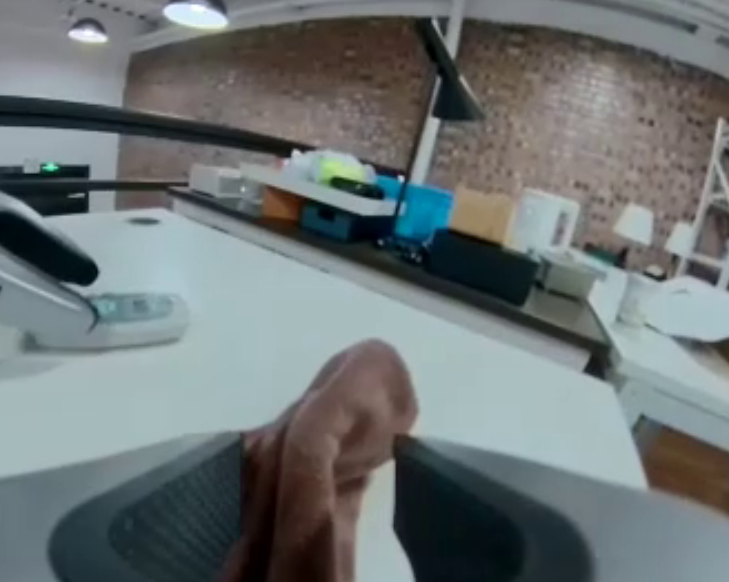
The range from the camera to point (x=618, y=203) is 2.151m.
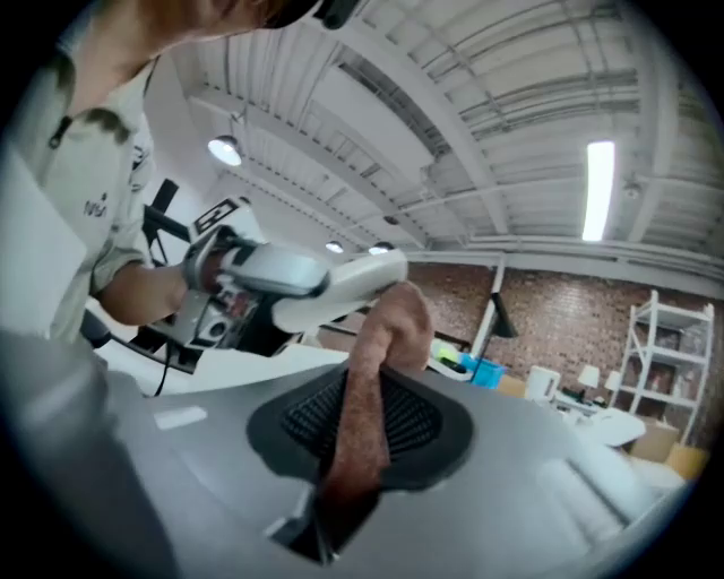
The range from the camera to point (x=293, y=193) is 3.861m.
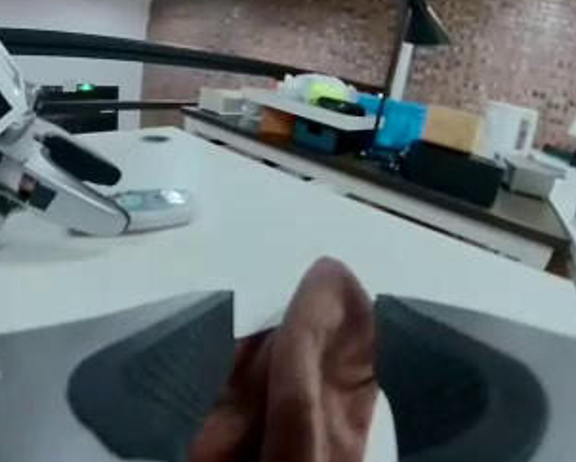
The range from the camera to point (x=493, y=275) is 0.278m.
